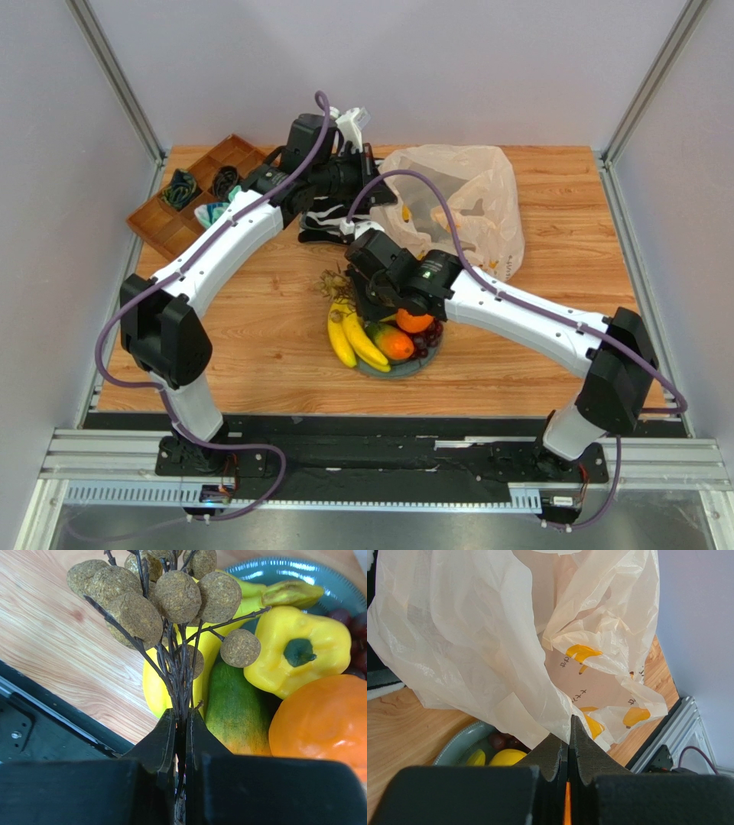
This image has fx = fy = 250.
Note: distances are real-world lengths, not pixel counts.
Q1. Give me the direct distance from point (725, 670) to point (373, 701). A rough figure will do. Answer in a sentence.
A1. It's about 745 millimeters.

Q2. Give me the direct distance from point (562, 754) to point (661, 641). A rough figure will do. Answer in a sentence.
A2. It's about 712 millimeters.

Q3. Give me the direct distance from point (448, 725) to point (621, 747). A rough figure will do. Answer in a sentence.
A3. It's about 368 millimeters.

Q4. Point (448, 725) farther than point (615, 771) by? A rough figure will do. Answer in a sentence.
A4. That's about 283 millimeters.

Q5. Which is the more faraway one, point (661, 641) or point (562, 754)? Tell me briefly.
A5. Looks like point (661, 641).

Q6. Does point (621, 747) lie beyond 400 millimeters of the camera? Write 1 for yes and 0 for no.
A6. 1

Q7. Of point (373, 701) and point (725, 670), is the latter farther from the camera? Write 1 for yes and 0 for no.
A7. 1

